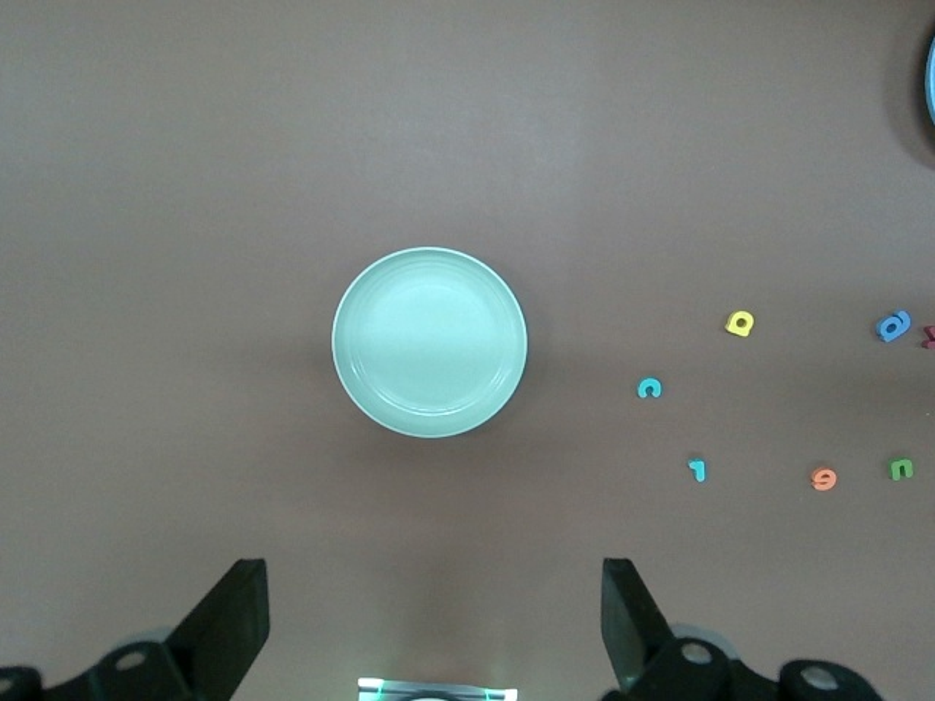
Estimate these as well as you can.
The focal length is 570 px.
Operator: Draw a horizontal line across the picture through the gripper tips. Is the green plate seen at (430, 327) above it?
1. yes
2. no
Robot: 1
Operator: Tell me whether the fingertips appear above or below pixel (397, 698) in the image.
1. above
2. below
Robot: 1
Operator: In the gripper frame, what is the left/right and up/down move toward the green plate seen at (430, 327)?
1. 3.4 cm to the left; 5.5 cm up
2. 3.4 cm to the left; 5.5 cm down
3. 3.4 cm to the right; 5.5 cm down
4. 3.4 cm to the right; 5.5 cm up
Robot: 1
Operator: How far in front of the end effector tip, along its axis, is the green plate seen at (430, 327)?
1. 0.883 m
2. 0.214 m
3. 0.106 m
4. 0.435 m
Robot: 4
